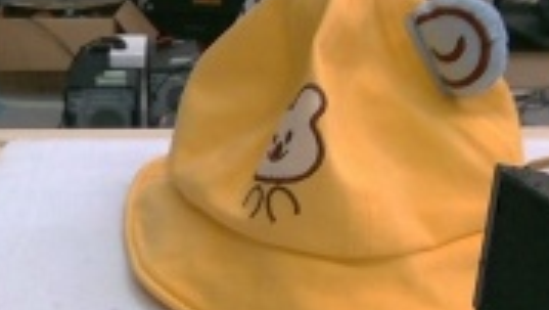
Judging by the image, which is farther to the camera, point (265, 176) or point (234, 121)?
point (234, 121)

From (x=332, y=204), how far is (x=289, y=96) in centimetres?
6.0

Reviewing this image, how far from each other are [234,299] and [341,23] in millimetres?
122

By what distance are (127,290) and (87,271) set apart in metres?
0.024

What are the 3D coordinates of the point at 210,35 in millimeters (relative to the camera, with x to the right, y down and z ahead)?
(-286, -515, 2874)

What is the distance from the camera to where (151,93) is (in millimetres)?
1707

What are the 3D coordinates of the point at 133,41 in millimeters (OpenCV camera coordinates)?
(-374, -299, 1727)

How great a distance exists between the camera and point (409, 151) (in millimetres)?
290

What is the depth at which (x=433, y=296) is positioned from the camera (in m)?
0.268

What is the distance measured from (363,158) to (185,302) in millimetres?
92

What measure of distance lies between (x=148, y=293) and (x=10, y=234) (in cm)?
8.7

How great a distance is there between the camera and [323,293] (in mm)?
259

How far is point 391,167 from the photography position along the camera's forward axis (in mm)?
283

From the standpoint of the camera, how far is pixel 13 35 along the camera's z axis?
2.375 meters

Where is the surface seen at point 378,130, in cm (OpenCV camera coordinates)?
(4.2, -1.0, 28.9)

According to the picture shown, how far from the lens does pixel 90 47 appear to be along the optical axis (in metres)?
1.686

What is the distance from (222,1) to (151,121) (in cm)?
124.3

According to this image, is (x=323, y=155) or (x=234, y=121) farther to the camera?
(x=234, y=121)

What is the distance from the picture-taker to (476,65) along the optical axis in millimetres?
287

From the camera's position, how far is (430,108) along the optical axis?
0.977 ft
